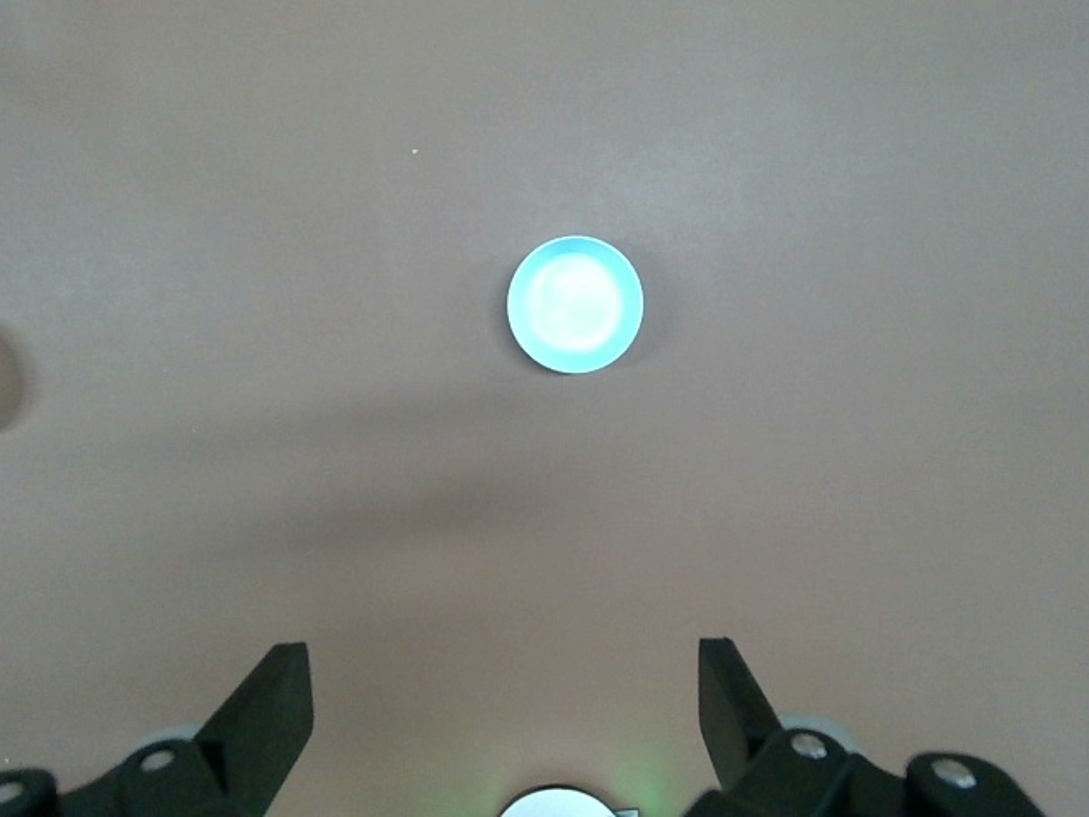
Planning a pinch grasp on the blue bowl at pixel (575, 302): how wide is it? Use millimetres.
125 mm
